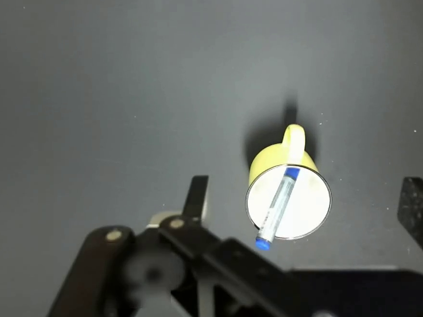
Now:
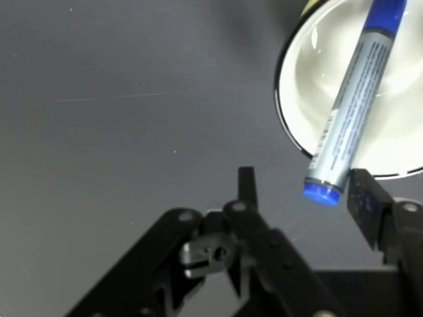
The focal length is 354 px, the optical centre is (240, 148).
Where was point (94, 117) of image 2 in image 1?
[120, 174]
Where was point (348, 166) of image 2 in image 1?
[274, 233]
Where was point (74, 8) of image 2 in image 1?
[138, 116]
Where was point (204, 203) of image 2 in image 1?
hidden
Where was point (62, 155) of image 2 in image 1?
[83, 193]
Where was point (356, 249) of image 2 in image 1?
hidden
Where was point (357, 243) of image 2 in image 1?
hidden
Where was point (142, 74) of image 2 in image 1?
[164, 158]
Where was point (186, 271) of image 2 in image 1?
on the gripper
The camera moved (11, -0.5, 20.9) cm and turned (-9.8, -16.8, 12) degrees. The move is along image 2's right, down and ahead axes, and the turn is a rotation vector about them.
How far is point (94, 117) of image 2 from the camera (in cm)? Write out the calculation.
Match in image 1: (120, 174)
Lens distortion: small
With the camera's turn undone = (120, 174) rotated by (9.8, 16.8, -12) degrees = (229, 126)
Shift in x = 229 - 94 = 135 px
Pixels from centre = 229 - 240 = -11 px
Depth = (focal length × move right - pixels from centre × move ahead) / shift = (354 × 11 - (-11) × 20.9) / 135 = (3894 - (-229.9)) / 135 = 4123.9 / 135 = 30.5 cm
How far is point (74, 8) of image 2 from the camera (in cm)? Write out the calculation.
Match in image 1: (138, 116)
Lens distortion: small
With the camera's turn undone = (138, 116) rotated by (9.8, 16.8, -12) degrees = (232, 67)
Shift in x = 232 - 74 = 158 px
Pixels from centre = 232 - 240 = -8 px
Depth = (focal length × move right - pixels from centre × move ahead) / shift = (354 × 11 - (-8) × 20.9) / 158 = (3894 - (-167.2)) / 158 = 4061.2 / 158 = 25.7 cm
